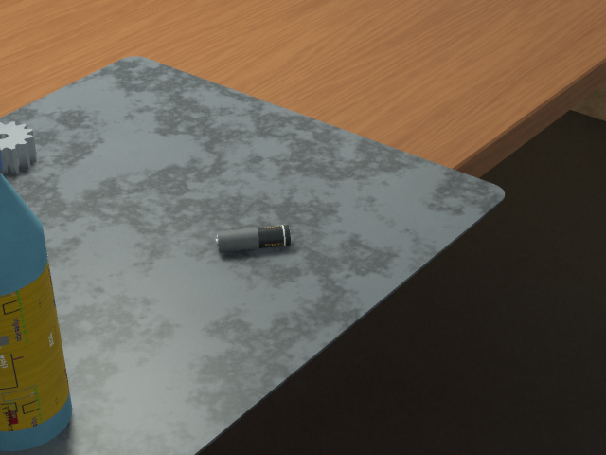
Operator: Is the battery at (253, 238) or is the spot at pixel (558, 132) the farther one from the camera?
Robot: the spot at pixel (558, 132)
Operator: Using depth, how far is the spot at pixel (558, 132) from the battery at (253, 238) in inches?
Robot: 58.6 inches
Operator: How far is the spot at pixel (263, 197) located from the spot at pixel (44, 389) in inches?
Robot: 11.0 inches
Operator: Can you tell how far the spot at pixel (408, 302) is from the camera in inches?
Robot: 70.3 inches
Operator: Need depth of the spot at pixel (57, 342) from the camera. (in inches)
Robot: 25.9 inches
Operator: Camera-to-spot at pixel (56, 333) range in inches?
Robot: 25.8 inches
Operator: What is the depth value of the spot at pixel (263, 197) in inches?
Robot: 34.9 inches
